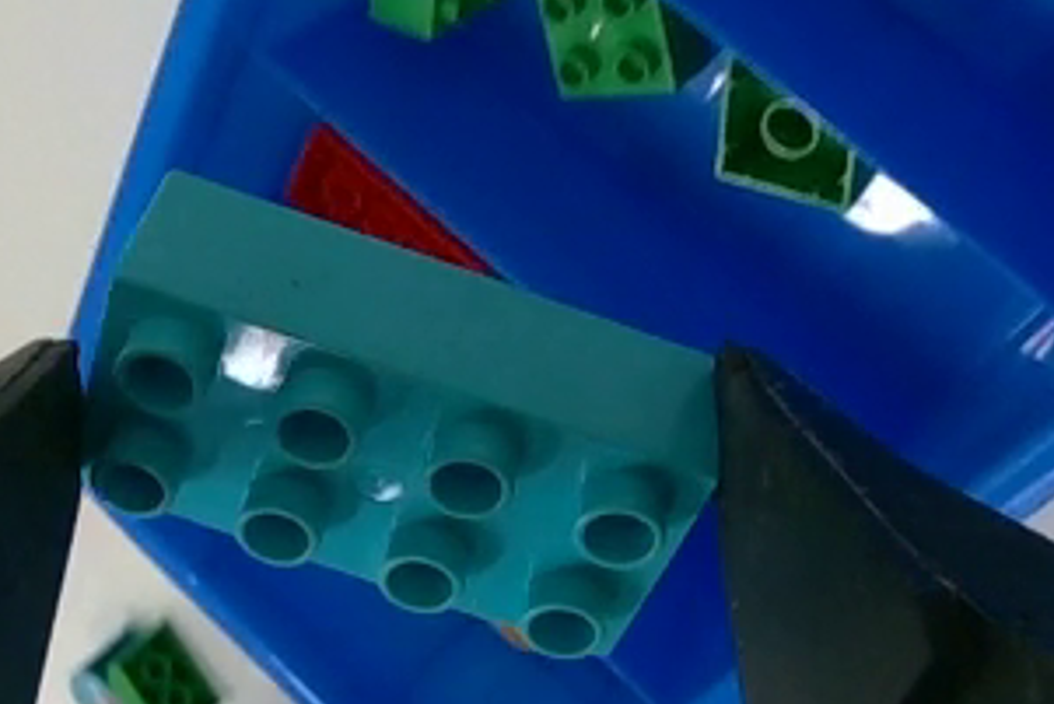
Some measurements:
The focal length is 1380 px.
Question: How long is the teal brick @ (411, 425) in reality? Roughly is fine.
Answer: approx. 6 cm

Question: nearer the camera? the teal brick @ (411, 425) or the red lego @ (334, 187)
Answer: the teal brick

